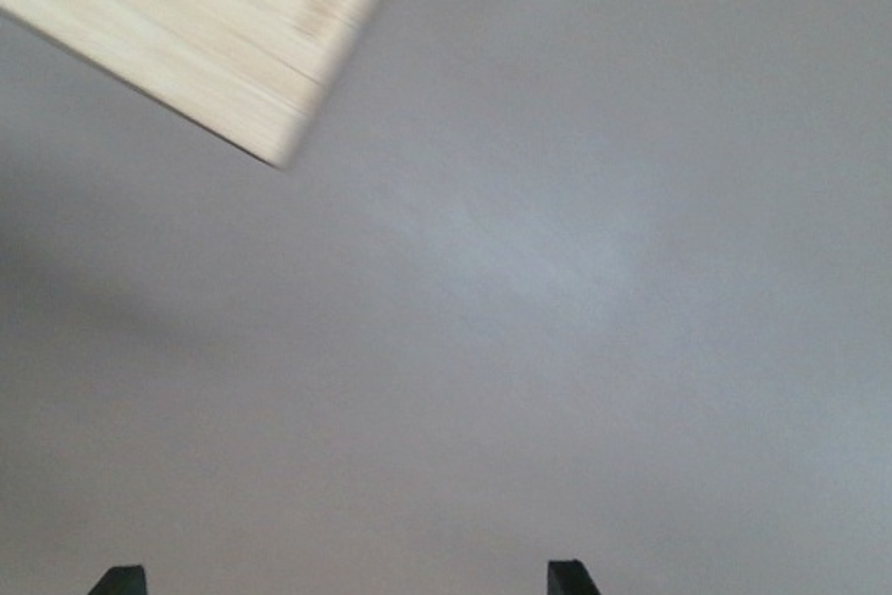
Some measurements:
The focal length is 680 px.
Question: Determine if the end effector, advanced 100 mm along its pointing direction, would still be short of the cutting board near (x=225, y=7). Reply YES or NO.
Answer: YES.

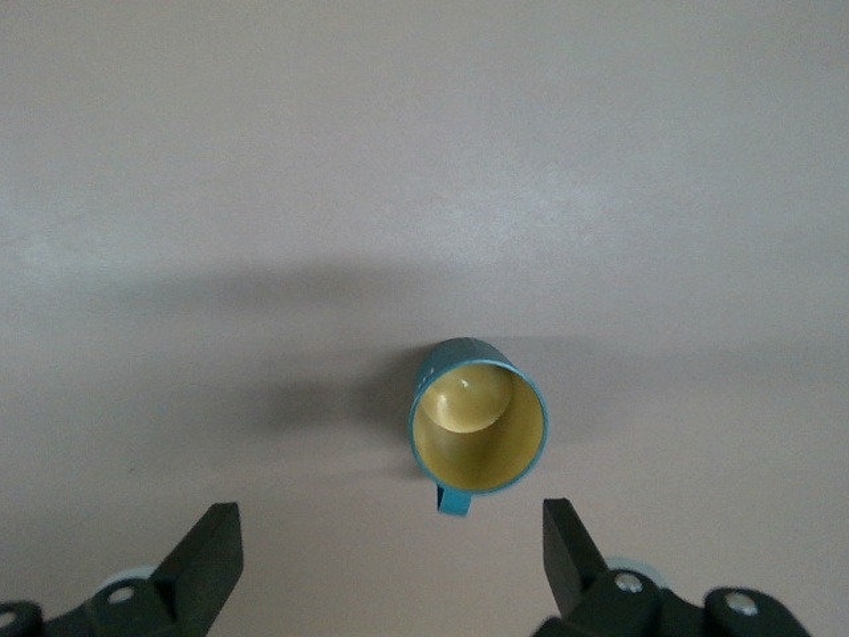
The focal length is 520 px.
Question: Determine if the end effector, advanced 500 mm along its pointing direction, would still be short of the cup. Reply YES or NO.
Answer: NO.

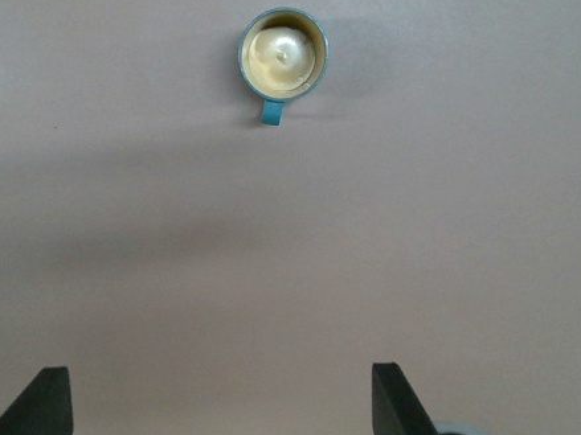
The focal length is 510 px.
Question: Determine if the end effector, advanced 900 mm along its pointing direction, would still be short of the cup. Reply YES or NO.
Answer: NO.

